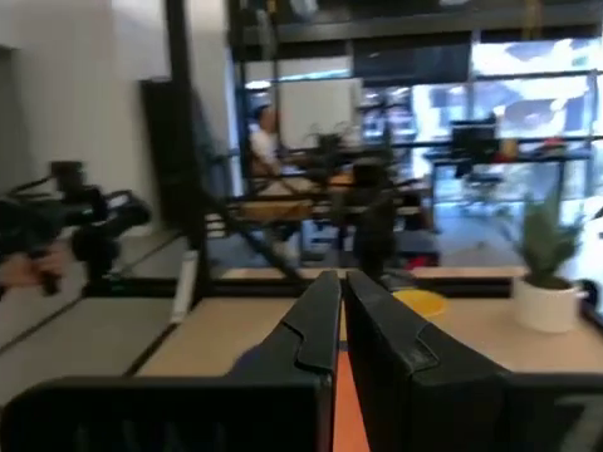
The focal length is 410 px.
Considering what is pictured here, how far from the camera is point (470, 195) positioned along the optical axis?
169.90 inches

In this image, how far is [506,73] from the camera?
4.071 metres

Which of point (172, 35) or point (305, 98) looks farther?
point (305, 98)

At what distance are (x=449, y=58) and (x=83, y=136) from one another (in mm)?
3657

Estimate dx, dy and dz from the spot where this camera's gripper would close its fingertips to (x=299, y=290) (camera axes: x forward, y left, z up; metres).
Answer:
(0.742, 0.016, -0.116)

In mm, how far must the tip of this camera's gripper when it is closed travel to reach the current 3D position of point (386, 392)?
41

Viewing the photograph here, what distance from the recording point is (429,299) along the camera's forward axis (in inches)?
22.04

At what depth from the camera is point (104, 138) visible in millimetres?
3789

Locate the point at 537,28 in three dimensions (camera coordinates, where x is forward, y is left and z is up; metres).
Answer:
(3.935, -2.334, 1.959)

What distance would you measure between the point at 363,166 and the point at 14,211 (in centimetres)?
65.8

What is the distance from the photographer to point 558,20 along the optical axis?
153.06 inches

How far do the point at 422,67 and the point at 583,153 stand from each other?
6.217 feet

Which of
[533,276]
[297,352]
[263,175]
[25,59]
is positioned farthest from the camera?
[25,59]

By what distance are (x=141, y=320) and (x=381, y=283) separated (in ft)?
1.571

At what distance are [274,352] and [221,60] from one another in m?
4.196

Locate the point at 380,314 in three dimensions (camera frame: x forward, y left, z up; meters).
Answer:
(0.078, -0.015, -0.017)

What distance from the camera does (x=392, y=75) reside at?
166.19 inches

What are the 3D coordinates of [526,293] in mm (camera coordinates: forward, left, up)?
(678, -382, -114)

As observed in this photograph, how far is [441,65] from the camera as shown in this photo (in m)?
4.148

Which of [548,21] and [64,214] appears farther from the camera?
[548,21]

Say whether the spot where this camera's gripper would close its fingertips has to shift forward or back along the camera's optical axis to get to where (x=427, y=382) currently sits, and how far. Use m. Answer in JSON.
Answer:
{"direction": "back", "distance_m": 0.053}

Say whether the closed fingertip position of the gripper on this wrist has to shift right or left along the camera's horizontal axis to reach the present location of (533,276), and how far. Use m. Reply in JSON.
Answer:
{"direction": "right", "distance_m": 0.390}

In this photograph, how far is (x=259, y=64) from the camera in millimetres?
3950

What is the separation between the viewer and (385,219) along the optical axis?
0.732 m

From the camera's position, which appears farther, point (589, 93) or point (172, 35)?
point (589, 93)

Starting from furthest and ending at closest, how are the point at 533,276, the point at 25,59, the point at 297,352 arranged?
the point at 25,59
the point at 533,276
the point at 297,352

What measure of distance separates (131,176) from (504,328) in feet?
12.348
